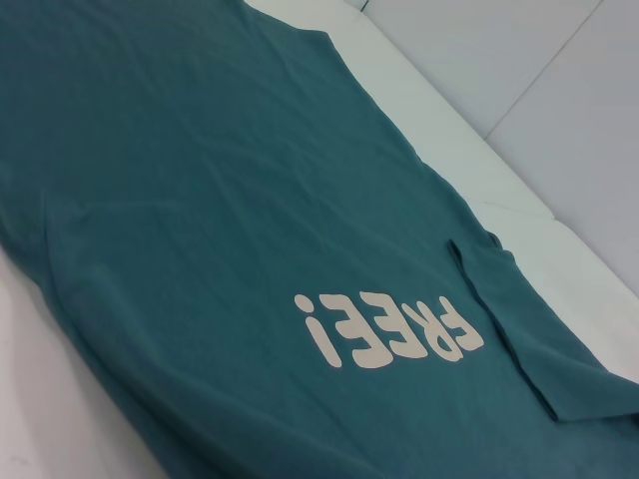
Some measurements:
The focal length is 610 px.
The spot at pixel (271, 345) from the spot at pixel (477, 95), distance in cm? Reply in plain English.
~82.7 centimetres

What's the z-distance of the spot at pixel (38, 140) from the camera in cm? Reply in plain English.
Close to 31.9 centimetres.

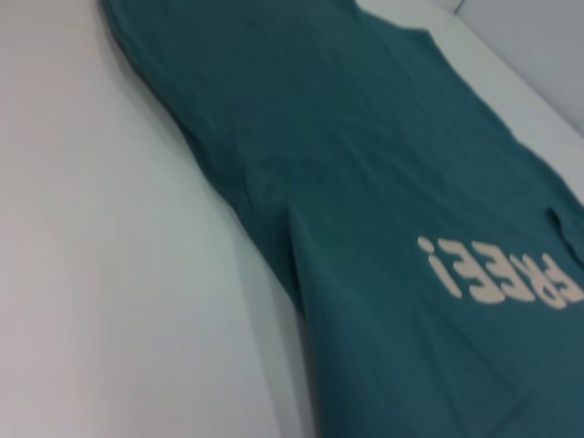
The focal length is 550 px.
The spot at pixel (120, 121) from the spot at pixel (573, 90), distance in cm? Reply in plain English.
~91.6 centimetres

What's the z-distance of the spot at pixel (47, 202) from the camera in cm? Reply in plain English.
Close to 23.2 centimetres.

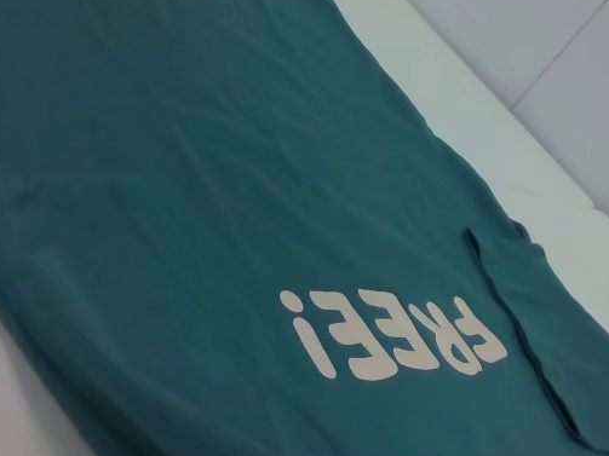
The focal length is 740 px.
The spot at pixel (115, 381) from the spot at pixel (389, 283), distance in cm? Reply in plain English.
~21.6 centimetres

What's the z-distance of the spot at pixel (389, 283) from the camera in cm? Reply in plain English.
Close to 42.3 centimetres.

